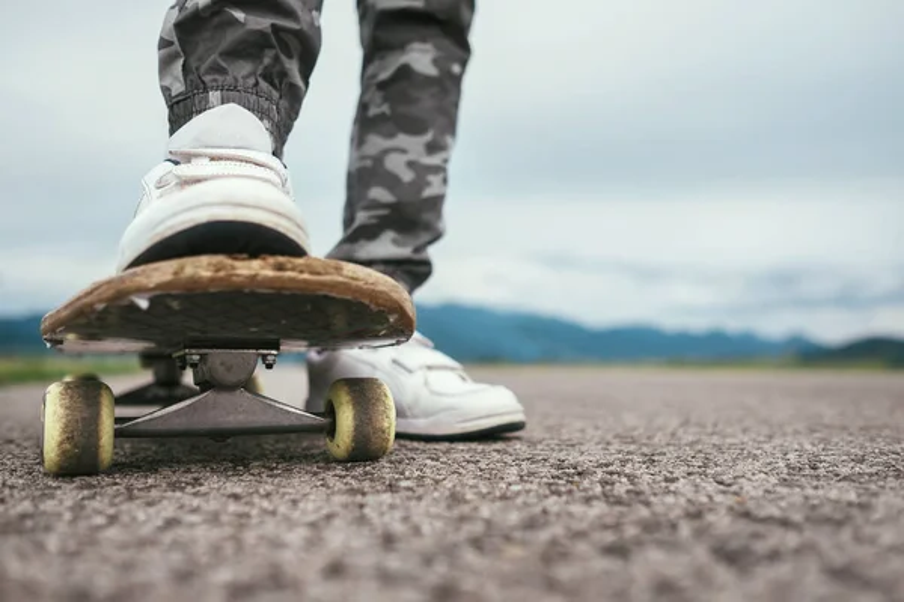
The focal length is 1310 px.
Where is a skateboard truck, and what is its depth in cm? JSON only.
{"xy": [223, 402], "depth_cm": 83.5}
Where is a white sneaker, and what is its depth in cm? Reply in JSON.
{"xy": [421, 390], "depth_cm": 98.8}
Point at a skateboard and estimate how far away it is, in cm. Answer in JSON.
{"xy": [219, 355], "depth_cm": 84.0}
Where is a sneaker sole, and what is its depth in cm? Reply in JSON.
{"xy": [463, 428], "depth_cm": 97.2}
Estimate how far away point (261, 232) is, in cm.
73.9
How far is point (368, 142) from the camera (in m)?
1.044
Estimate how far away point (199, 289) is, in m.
0.716
